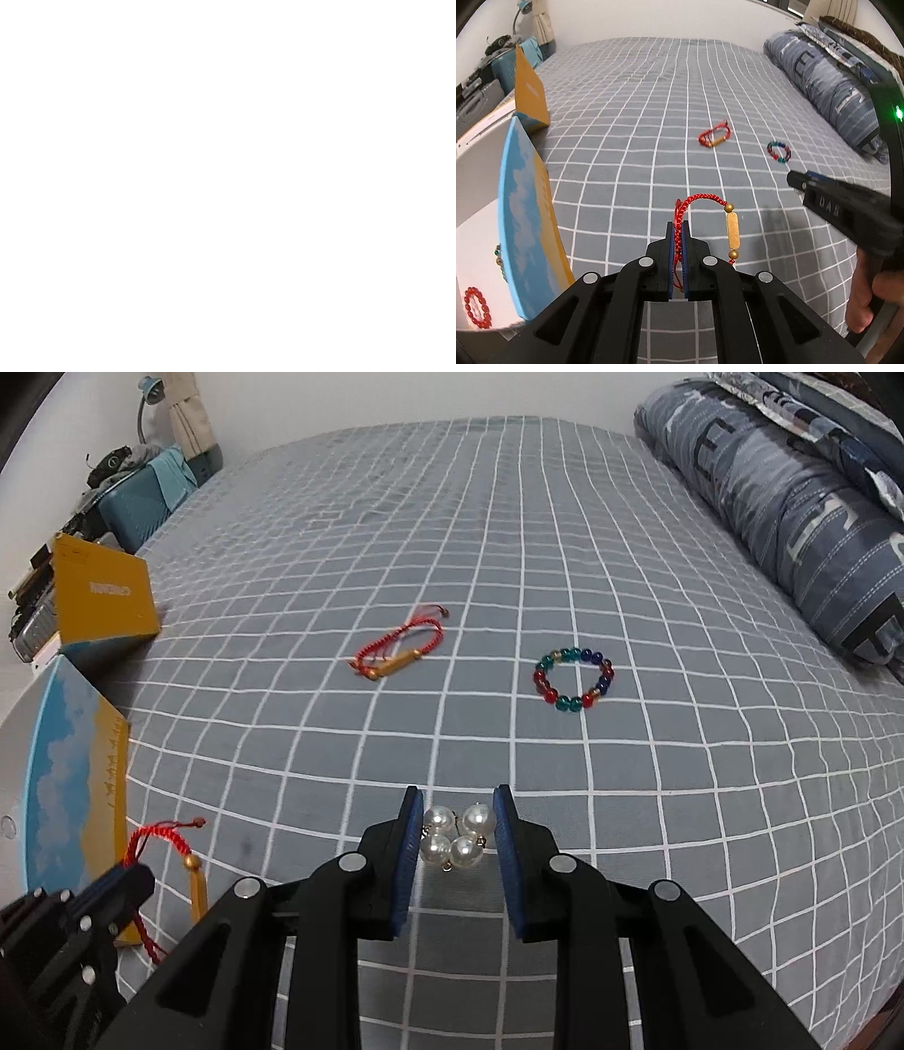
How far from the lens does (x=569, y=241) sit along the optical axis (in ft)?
0.615

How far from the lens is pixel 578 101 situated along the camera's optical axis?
15.77 inches

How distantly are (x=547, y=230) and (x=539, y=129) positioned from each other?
301 millimetres

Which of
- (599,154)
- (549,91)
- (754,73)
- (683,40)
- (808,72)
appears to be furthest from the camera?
(683,40)

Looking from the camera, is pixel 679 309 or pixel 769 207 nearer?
pixel 679 309

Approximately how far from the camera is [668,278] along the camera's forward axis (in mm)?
67

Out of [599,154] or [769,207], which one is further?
[599,154]

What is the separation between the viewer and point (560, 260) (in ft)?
0.498

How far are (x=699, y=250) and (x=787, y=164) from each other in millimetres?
304

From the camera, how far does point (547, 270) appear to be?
11.2 centimetres

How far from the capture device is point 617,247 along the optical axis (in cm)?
19.0

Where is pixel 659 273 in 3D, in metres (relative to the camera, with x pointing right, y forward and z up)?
(-0.009, 0.070, -0.040)

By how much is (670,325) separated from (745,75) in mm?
840

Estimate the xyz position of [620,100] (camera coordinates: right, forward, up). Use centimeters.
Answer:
(-15.4, 40.4, 21.1)

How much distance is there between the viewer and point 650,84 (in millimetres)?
479

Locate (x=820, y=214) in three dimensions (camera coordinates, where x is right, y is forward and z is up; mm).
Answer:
(97, 92, -22)

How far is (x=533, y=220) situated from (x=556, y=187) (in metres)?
0.107

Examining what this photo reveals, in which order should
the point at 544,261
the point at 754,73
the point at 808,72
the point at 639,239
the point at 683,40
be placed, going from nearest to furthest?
the point at 544,261, the point at 639,239, the point at 808,72, the point at 754,73, the point at 683,40

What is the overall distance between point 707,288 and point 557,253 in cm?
18.3

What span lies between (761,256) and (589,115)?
0.428 m

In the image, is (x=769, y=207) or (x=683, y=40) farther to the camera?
(x=683, y=40)

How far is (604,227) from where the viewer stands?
0.203m

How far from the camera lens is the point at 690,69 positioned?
596 mm
